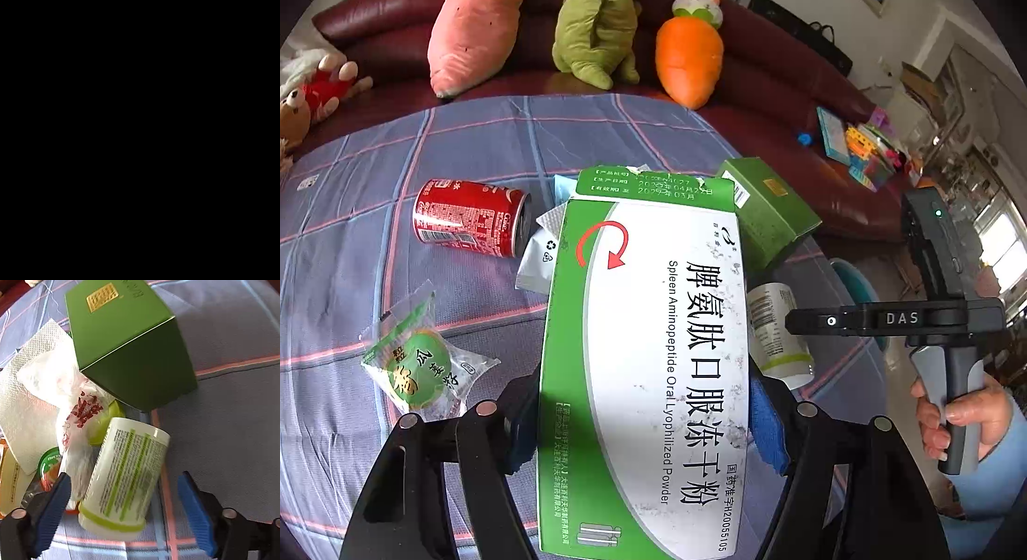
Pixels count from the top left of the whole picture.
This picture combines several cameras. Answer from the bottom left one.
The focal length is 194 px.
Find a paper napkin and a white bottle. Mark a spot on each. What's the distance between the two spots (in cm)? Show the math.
Paper napkin: at (26, 400), depth: about 20.1 cm
White bottle: at (127, 479), depth: about 12.8 cm
Gap in the image plane: about 13.2 cm
Depth gap = 20.1 - 12.8 = 7.3 cm
Total distance = sqrt(gap in the image plane^2 + depth gap^2) = sqrt(13.2^2 + 7.3^2) = 15.1 cm
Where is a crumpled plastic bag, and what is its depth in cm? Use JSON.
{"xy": [80, 412], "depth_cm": 16.0}
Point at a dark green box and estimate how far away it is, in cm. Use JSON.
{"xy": [130, 337], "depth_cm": 9.2}
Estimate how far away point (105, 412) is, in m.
0.17
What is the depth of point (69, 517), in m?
0.19
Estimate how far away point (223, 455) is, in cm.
14.7
